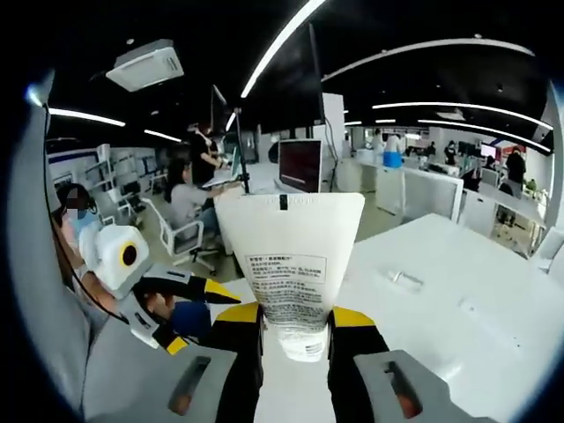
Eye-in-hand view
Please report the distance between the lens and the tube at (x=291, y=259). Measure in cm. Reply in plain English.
The estimated depth of the tube at (x=291, y=259) from the camera is 7.8 cm.
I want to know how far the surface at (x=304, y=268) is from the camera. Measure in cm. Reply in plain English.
The distance between the lens and the surface at (x=304, y=268) is 7.9 cm.
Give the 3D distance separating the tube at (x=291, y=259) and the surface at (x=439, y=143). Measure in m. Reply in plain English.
From the tube at (x=291, y=259) to the surface at (x=439, y=143) it is 6.001 m.
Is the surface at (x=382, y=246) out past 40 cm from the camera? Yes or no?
yes
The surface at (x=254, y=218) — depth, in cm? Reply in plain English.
From where the picture was taken, the surface at (x=254, y=218) is about 7.2 cm away.
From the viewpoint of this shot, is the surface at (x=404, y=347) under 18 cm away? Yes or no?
no
